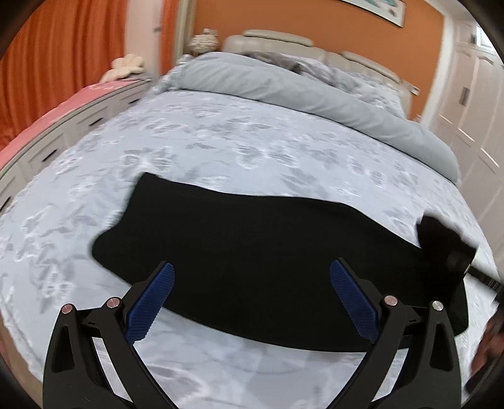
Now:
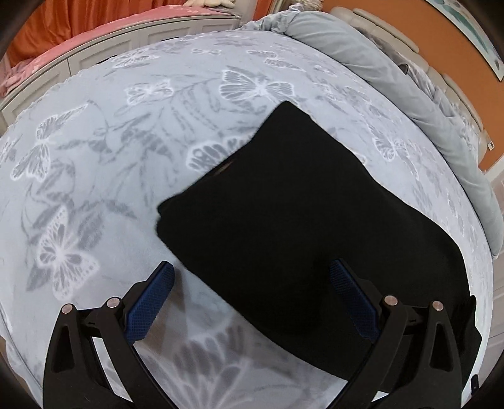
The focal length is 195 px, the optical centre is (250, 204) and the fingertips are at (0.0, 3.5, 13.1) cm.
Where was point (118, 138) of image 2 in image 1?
[71, 223]
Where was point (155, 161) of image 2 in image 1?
[90, 230]
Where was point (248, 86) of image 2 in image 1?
[136, 164]
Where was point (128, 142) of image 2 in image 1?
[76, 224]
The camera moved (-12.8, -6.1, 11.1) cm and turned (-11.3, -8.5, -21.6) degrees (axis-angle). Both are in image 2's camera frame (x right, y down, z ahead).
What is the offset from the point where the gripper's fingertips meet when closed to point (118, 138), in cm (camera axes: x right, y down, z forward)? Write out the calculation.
Match in image 1: (71, 223)
Lens distortion: too large to triangulate
Estimated depth: about 15.0 cm
Right of the camera: about -13.0 cm
Down from the camera: about -6.5 cm
From the fingertips = (right, down, depth) - fingertips = (-13.0, -6.5, 15.0) - (0.0, 3.5, 13.1) = (-13.0, -10.0, 1.9) cm
If I closed now, would that point be between the fingertips? no
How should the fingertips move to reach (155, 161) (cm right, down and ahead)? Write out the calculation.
Match in image 1: (90, 230)
Lens distortion: too large to triangulate
Estimated depth: about 14.9 cm
Right of the camera: about -8.1 cm
Down from the camera: about -3.7 cm
From the fingertips = (right, down, depth) - fingertips = (-8.1, -3.7, 14.9) - (0.0, 3.5, 13.1) = (-8.1, -7.2, 1.8) cm
If I closed now, would that point be between the fingertips? no
